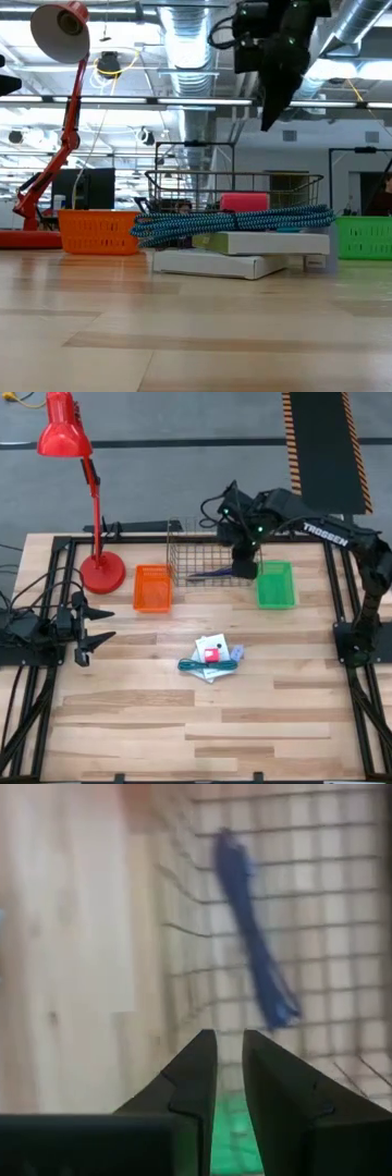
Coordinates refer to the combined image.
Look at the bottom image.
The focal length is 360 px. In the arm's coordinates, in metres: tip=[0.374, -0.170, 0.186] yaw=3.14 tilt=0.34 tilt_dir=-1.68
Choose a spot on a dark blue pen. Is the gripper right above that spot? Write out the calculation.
Dark blue pen: pixel (252, 945)
Spot straight below the gripper: (200, 998)
Gap right in the picture ≈ 0.044 m
Gap up in the picture ≈ 0.046 m
Picture right, in the arm's axes = (cos(yaw), sin(yaw)) = (cos(3.14), sin(3.14)) = (-1.000, 0.002)
Picture up, in the arm's axes = (-sin(yaw), cos(yaw)) = (-0.002, -1.000)
Move = gap right × picture right + gap up × picture up = 0.044 × (-1.000, 0.002) + 0.046 × (-0.002, -1.000) = (-0.044, -0.046) m
New position = tip + move = (0.374, -0.170) + (-0.044, -0.046) = (0.330, -0.216) m
Length of the move = √((-0.044)² + (-0.046)²) = 0.064 m
Lined up (within 0.02 m)? 0.064 ≥ 0.02, so no
